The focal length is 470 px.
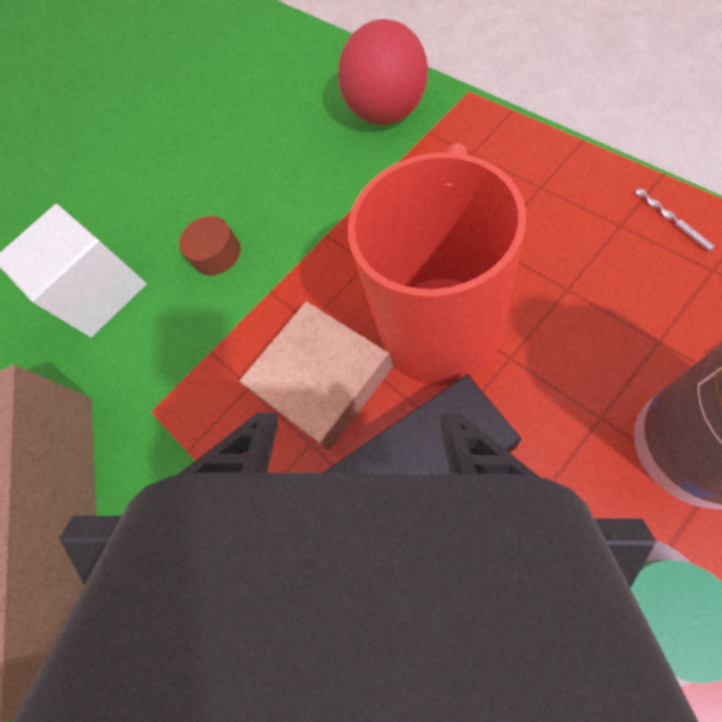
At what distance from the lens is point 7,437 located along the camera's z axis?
0.245m

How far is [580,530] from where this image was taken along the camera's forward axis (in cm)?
6.8

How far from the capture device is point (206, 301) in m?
0.336

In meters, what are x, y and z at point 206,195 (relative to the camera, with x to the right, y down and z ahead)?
(-0.125, -0.134, 0.377)

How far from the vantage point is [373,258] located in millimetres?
242

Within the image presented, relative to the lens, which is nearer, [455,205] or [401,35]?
[455,205]

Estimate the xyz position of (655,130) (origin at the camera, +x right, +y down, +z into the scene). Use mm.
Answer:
(714, -558, 1127)

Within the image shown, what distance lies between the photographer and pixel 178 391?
309mm

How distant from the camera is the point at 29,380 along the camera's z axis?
0.271 m

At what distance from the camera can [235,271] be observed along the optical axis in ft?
1.121

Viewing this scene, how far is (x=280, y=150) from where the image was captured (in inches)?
15.03

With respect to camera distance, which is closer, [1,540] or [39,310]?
[1,540]

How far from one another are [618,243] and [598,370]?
0.290 ft

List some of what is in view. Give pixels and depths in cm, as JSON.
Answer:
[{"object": "cylinder", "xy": [209, 245], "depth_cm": 32.7}, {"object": "ball", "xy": [383, 71], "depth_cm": 31.6}, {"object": "mug", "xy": [439, 246], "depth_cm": 27.0}, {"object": "box", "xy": [317, 374], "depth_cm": 27.0}, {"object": "block", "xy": [70, 272], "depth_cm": 30.1}]

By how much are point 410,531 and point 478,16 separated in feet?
5.721

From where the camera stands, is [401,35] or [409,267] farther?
[401,35]

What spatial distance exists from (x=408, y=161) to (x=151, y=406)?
0.737ft

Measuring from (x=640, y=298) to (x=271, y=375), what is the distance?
0.732ft
